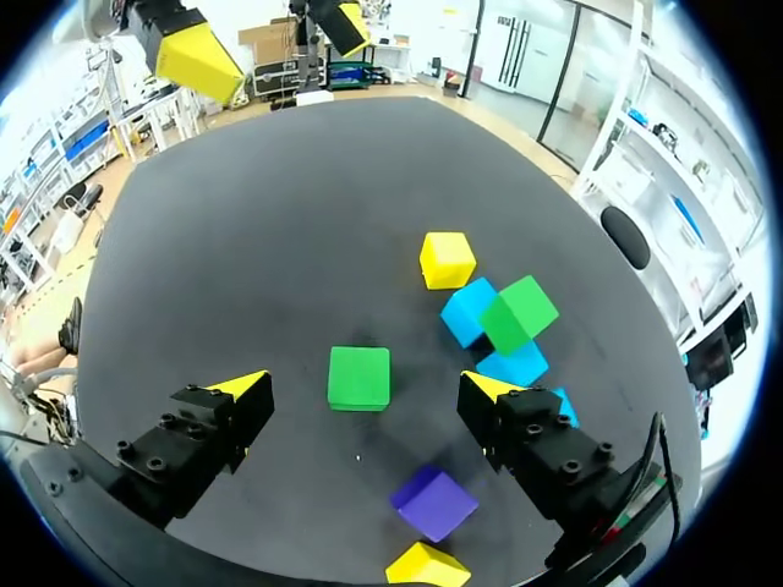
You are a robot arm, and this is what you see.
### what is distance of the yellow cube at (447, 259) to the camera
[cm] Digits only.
17

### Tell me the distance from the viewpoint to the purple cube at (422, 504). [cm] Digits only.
8

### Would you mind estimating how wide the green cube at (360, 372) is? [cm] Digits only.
3

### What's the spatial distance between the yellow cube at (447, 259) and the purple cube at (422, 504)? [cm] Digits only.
14

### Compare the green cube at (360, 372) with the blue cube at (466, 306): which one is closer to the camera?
green cube

